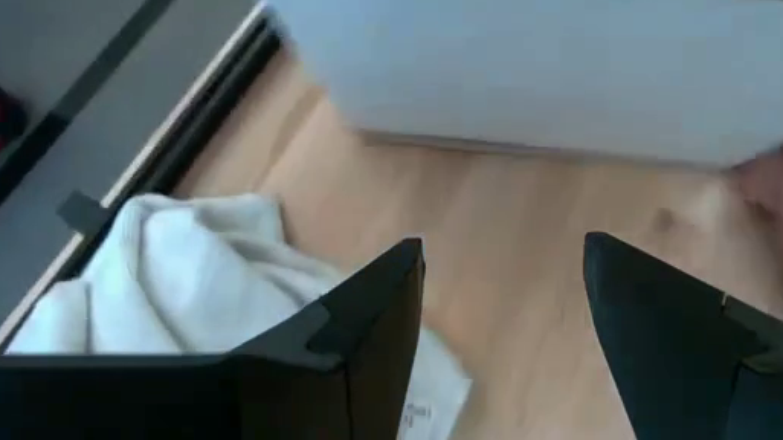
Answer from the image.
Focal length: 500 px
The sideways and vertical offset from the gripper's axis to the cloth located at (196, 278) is 174mm to the left and 108mm down.
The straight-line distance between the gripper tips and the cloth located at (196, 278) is 260mm.
